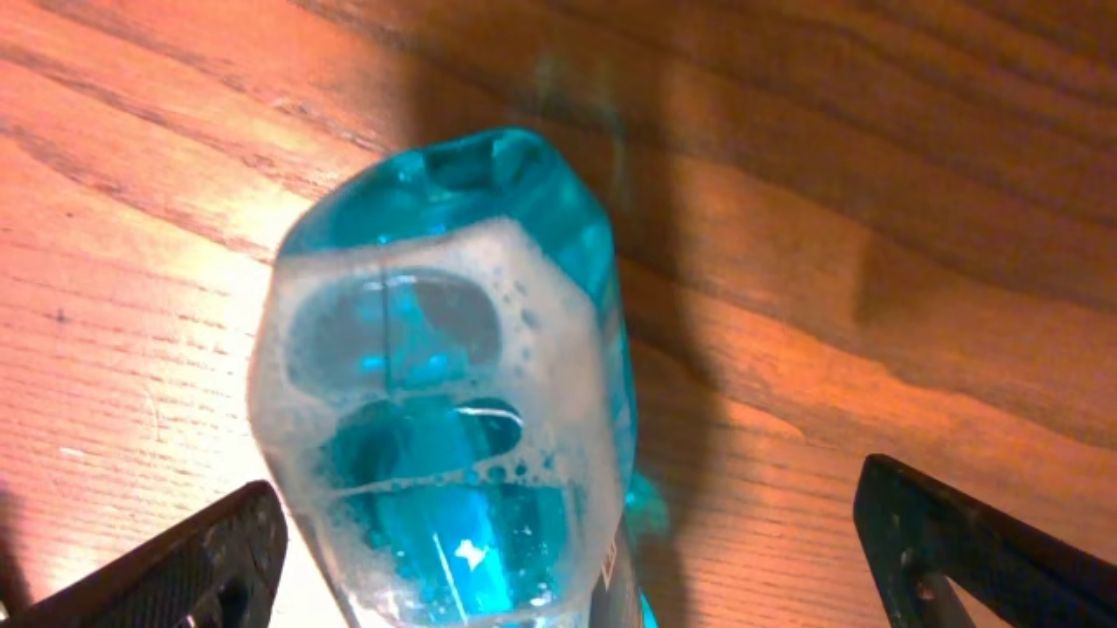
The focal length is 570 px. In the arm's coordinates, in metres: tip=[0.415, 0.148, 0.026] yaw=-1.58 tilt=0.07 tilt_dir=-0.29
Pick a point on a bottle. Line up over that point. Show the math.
Bottle: pixel (444, 402)
Where the gripper would land: (550, 409)
Error right in the image ≈ -0.014 m
Error up in the image ≈ 0.028 m
Image right, in the arm's axes = (cos(yaw), sin(yaw)) = (cos(-1.58), sin(-1.58)) = (-0.009, -1.000)
Image up, in the arm's axes = (-sin(yaw), cos(yaw)) = (1.000, -0.009)
Move = error right * image right + error up * image up = -0.014 * (-0.009, -1.000) + 0.028 * (1.000, -0.009) = (0.028, 0.014) m
Goal = tip + move = (0.415, 0.148) + (0.028, 0.014) = (0.443, 0.162) m
Distance to move = sqrt(0.028^2 + 0.014^2) = 0.031 m
Lined up before the move (within 0.02 m)? 0.031 >= 0.02, so no
